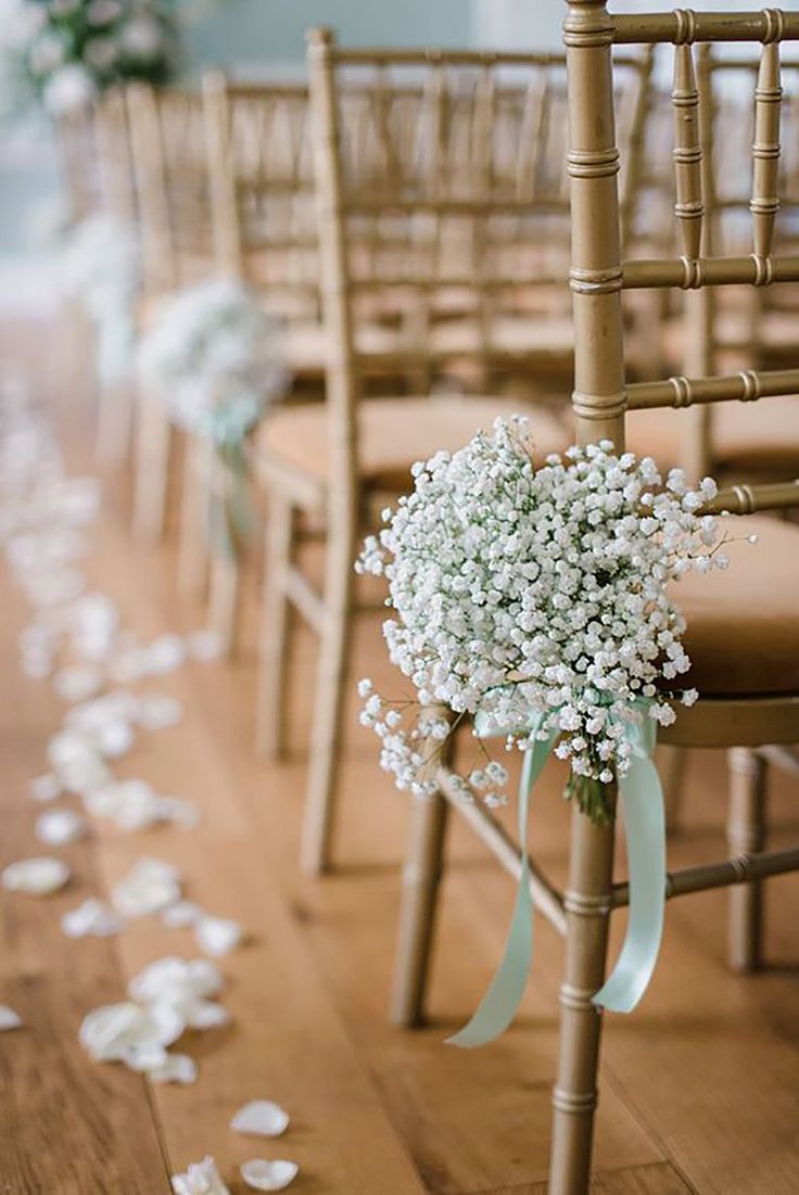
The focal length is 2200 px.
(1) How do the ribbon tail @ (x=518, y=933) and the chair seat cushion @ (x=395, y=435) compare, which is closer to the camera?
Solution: ribbon tail
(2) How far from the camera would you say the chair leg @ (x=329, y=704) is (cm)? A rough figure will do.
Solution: 224
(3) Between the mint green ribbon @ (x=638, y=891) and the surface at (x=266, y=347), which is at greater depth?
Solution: surface at (x=266, y=347)
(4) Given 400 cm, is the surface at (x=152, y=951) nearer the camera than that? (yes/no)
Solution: yes
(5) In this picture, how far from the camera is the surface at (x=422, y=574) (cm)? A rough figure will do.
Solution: 153
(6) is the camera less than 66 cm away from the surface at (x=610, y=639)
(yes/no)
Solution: no
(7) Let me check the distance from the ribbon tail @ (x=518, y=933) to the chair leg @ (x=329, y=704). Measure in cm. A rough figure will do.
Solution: 56
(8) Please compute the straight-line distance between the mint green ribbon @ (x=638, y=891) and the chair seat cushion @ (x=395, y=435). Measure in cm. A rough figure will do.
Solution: 71
